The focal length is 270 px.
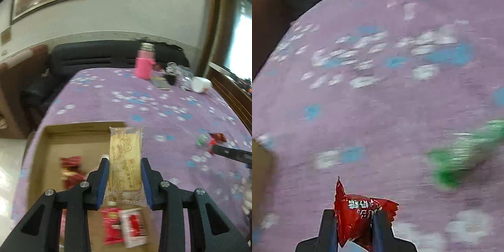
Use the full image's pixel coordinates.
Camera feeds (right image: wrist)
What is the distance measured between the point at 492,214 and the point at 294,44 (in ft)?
1.766

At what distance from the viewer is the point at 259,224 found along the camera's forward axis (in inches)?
10.26

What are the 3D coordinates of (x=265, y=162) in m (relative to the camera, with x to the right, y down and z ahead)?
(-0.135, 0.044, 0.306)

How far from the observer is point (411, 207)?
179mm

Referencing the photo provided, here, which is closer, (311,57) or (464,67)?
(464,67)

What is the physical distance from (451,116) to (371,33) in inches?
8.74

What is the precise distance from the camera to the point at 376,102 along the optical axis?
26.8 cm

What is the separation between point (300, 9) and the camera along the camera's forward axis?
60.36 inches

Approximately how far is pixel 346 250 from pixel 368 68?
0.207 m

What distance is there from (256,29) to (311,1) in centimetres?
38.3

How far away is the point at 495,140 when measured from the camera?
6.51 inches

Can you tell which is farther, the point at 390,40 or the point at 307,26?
the point at 307,26

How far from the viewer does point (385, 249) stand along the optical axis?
0.084 m

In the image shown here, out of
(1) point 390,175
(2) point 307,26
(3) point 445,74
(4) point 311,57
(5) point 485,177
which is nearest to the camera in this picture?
(5) point 485,177

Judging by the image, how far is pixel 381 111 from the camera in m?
0.255

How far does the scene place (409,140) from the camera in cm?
21.5

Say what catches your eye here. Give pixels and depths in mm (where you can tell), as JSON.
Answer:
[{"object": "green candy", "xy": [470, 150], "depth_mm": 162}, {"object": "small red candy", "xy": [362, 214]}]

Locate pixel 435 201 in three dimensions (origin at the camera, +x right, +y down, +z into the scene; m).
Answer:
(0.039, 0.049, 0.171)
